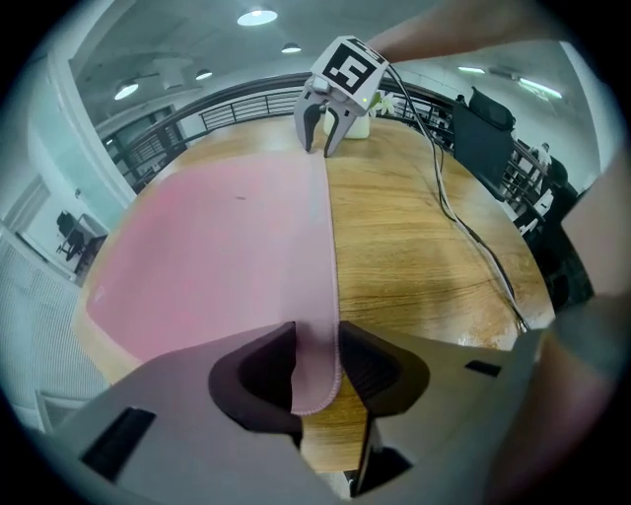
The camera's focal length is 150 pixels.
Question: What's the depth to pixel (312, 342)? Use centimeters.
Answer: 10.3 centimeters

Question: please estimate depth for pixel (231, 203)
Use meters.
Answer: 0.205 meters

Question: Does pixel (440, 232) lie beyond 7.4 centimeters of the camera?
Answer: Yes

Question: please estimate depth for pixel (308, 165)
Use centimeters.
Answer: 26.7 centimeters

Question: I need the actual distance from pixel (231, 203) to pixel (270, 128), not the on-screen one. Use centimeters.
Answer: 48.5 centimeters

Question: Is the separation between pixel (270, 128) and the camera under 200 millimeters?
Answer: No

